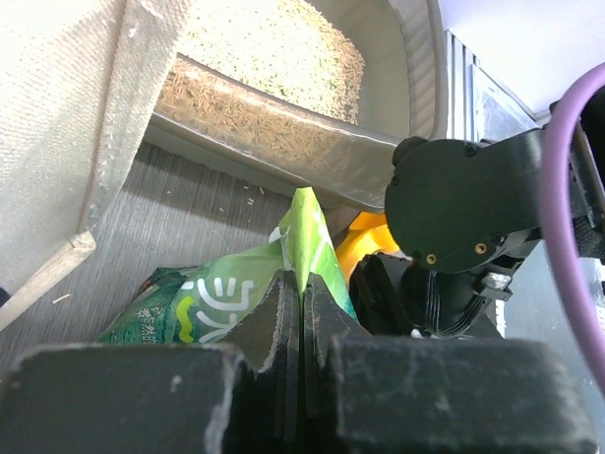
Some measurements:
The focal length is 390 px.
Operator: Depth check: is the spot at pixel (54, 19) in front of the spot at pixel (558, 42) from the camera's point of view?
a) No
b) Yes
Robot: b)
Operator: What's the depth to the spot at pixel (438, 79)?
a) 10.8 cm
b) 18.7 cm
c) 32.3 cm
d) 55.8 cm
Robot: c)
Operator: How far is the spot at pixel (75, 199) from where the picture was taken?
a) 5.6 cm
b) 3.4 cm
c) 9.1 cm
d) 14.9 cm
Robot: d)
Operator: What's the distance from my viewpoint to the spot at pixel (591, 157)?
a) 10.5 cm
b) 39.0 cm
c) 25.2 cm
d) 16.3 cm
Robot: d)
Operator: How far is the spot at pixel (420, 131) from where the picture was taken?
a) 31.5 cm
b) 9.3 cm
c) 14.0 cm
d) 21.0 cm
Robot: a)
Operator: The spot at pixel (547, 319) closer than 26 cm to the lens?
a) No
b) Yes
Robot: a)
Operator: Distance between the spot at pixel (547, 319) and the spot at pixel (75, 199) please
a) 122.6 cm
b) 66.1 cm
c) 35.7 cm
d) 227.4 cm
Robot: b)
